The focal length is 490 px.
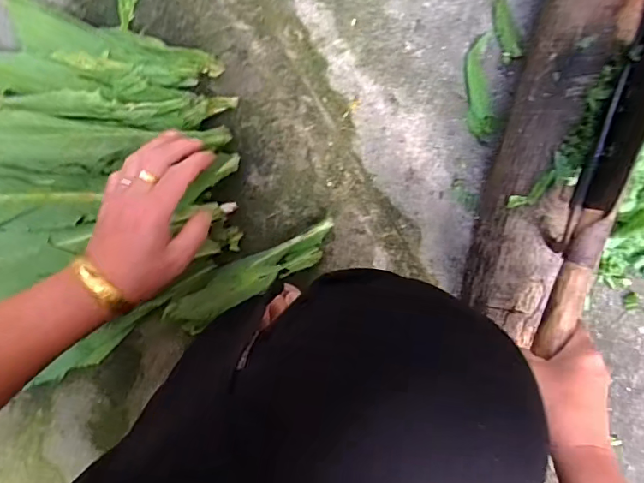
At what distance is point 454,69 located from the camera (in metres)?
0.639

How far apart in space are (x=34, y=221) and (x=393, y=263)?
402 millimetres

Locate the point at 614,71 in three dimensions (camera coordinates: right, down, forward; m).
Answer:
(0.296, -0.172, 0.495)

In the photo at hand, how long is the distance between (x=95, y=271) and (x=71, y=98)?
0.239 meters

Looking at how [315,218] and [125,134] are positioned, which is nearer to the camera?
[125,134]

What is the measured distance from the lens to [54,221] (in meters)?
0.519

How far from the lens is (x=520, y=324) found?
0.582m

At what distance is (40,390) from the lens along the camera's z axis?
2.030 ft

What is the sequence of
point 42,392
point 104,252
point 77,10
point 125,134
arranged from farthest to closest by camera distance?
point 42,392, point 77,10, point 125,134, point 104,252

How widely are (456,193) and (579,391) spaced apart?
1.023 ft

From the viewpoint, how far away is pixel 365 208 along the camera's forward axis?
0.594 metres

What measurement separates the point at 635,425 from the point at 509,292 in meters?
0.305

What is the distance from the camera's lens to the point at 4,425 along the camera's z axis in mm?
637

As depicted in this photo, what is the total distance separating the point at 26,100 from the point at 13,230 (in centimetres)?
14.0

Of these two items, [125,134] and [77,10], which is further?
[77,10]

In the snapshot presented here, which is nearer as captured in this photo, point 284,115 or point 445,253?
point 284,115

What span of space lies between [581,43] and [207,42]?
411 mm

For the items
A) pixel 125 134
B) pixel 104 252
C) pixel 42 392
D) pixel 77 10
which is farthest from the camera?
pixel 42 392

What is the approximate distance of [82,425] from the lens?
627mm

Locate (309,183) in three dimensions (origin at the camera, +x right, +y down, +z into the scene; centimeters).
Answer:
(-1.5, -6.9, 58.2)

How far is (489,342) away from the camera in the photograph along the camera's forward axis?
9.29 inches

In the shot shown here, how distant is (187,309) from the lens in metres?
0.576

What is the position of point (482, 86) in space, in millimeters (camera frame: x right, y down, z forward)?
(209, -202, 637)
